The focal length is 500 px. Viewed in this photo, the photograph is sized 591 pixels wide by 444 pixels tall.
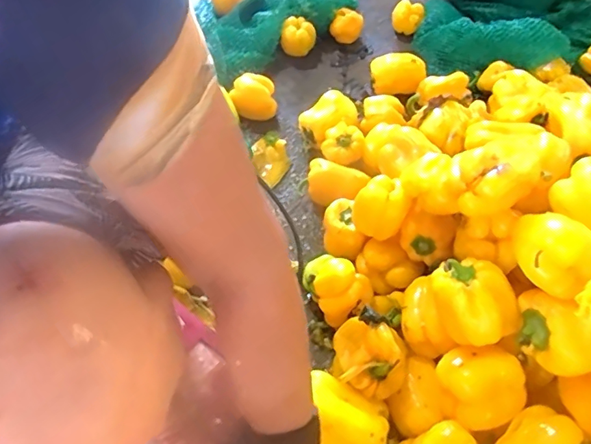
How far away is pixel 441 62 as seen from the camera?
89.4 cm

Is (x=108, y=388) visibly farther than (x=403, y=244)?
No

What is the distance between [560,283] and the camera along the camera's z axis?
1.550 feet

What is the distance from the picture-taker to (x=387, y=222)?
605mm

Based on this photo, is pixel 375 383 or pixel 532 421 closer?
pixel 532 421

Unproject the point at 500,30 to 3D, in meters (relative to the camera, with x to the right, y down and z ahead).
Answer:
(0.355, -0.332, 0.853)

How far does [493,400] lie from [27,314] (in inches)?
17.13

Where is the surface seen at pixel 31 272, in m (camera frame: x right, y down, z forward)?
(-0.109, 0.020, 0.205)

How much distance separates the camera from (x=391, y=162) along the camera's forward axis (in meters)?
0.650

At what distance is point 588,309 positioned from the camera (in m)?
0.420

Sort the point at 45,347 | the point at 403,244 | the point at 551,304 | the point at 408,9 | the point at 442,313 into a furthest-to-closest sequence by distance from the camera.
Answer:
1. the point at 408,9
2. the point at 403,244
3. the point at 442,313
4. the point at 551,304
5. the point at 45,347

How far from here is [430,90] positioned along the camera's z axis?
2.726 feet

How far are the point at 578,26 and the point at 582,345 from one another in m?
0.793

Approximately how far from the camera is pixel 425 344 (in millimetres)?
566

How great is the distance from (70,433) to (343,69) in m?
0.851

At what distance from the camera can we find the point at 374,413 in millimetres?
540

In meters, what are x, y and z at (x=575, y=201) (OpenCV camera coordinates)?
(0.280, -0.021, 0.506)

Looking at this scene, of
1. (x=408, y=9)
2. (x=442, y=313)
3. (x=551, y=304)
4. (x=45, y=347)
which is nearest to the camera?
(x=45, y=347)

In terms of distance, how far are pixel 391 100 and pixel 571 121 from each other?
0.868 ft

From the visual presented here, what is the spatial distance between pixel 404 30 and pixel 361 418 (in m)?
0.750

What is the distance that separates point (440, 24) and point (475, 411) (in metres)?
0.717

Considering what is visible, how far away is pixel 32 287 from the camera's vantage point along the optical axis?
0.656ft

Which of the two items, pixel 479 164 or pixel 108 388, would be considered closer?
pixel 108 388
